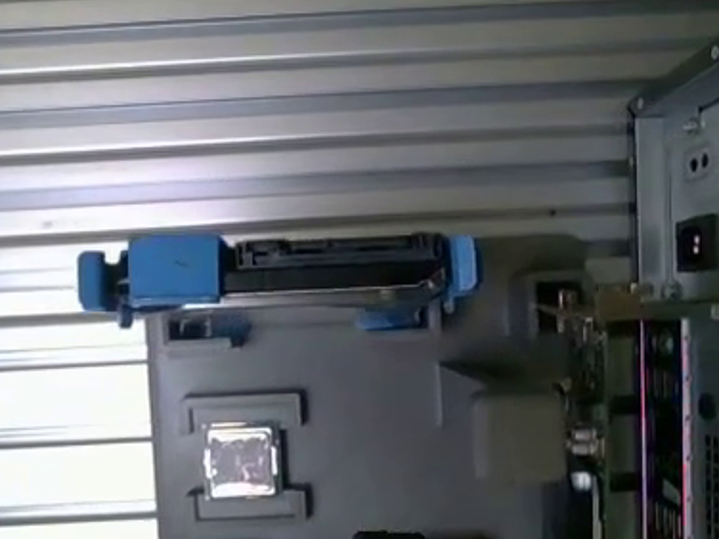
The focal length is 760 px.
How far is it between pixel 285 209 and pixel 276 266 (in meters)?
0.159

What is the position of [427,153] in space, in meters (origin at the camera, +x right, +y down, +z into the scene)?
(0.033, -0.056, 0.384)

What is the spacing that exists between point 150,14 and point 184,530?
0.255 m

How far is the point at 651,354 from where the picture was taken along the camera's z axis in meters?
0.362

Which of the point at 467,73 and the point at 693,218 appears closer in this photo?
the point at 693,218

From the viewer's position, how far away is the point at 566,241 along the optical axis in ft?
1.251

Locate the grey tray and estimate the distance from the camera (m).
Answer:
[371, 429], 0.366 m

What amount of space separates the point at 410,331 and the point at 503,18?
162 millimetres

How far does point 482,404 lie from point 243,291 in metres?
0.082

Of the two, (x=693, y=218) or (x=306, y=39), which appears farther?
(x=306, y=39)

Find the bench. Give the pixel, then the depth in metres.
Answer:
(297, 75), 0.384 metres

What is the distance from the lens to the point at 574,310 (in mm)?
291

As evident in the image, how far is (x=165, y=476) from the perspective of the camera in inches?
14.17

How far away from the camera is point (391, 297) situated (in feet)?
0.758

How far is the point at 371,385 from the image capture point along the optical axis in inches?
14.47

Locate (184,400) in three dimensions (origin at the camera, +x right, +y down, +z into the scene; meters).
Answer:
(-0.083, 0.062, 0.353)

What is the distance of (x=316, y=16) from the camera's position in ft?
1.266

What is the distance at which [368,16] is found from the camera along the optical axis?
1.270ft
